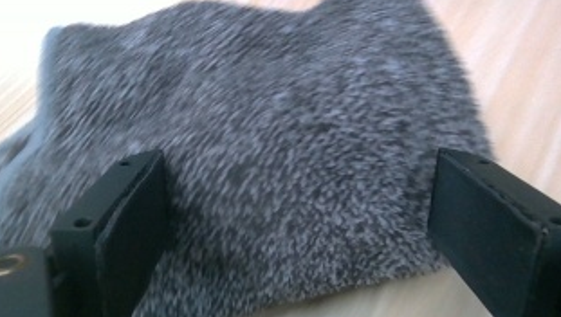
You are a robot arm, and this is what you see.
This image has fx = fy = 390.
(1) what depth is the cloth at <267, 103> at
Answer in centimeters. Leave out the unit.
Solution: 10.3
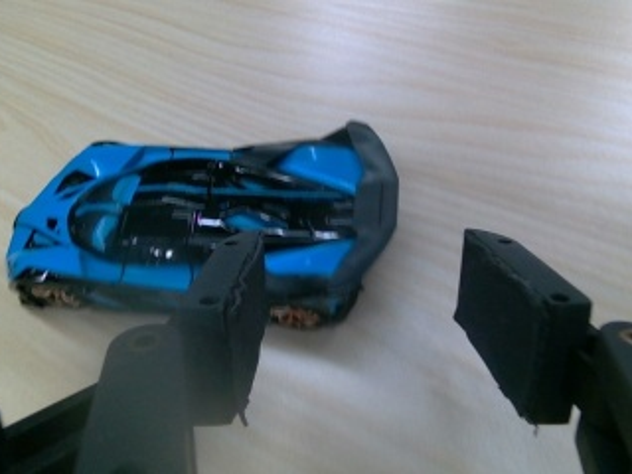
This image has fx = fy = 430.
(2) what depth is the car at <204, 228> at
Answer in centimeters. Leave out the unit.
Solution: 15.4
